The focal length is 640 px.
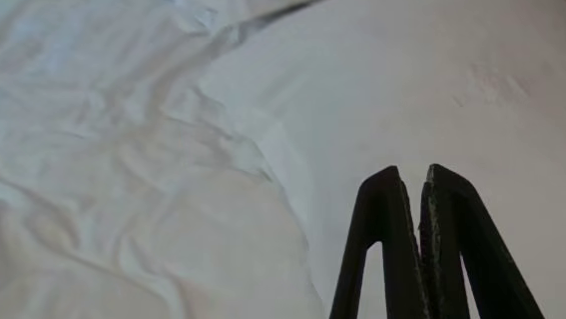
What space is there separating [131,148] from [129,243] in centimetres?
17.2

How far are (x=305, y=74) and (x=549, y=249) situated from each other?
0.355 meters

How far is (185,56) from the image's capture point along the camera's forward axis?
0.990 metres

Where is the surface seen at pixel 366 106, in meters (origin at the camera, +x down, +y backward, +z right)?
(-0.042, -0.521, 0.069)

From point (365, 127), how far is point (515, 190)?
0.144m

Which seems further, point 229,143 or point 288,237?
point 229,143

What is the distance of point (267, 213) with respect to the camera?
2.240ft

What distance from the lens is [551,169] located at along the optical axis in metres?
0.399

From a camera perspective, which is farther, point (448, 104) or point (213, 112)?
point (213, 112)

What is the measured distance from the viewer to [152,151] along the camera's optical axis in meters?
0.797

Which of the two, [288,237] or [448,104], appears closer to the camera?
[448,104]

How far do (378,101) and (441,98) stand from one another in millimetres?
55

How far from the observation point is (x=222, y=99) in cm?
81.2

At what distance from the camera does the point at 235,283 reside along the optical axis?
60.6 cm

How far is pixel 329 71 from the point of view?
0.612 metres

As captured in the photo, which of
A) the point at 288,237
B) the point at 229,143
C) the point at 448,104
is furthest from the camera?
the point at 229,143

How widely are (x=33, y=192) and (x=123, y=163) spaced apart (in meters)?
0.099

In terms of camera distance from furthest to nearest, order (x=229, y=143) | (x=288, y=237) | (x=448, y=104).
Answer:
1. (x=229, y=143)
2. (x=288, y=237)
3. (x=448, y=104)

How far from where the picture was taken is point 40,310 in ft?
1.965

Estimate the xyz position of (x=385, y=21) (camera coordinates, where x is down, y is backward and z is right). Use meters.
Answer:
(-0.126, -0.594, 0.095)

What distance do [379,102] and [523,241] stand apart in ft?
0.594

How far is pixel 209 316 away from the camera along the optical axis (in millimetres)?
576

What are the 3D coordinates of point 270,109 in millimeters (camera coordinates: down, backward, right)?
(-53, -716, -12)
